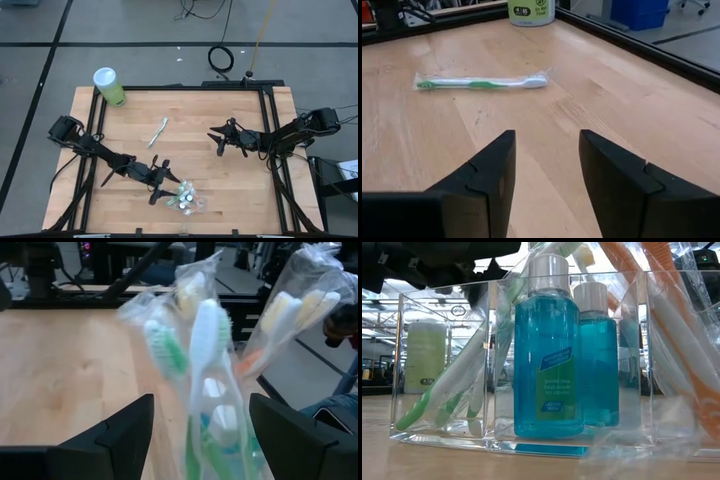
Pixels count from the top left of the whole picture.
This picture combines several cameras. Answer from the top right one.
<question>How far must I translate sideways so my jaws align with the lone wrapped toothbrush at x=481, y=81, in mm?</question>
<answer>Left by 69 mm.</answer>
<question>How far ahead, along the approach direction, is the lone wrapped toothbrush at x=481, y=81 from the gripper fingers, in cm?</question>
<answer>25.4 cm.</answer>
